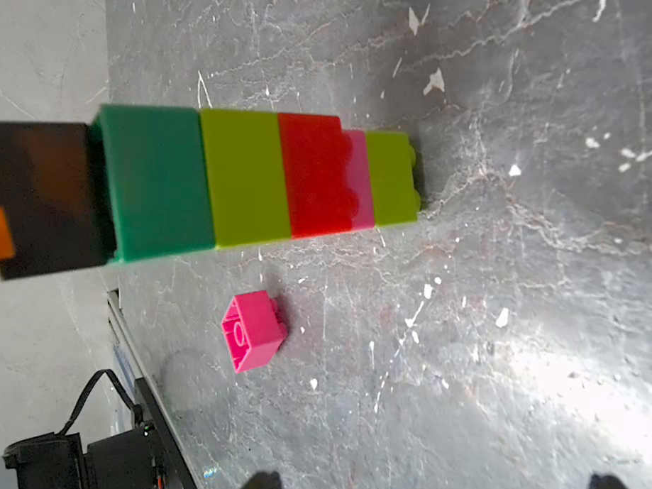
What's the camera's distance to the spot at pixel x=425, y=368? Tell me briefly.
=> The camera is 18.7 cm from the spot at pixel x=425, y=368.
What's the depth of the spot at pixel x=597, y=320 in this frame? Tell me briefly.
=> 11.9 cm.
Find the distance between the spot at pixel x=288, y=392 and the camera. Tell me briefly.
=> Around 30.2 cm.
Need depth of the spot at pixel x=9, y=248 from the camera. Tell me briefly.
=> The camera is 10.8 cm from the spot at pixel x=9, y=248.
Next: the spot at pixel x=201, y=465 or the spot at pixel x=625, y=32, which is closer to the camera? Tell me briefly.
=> Going with the spot at pixel x=625, y=32.
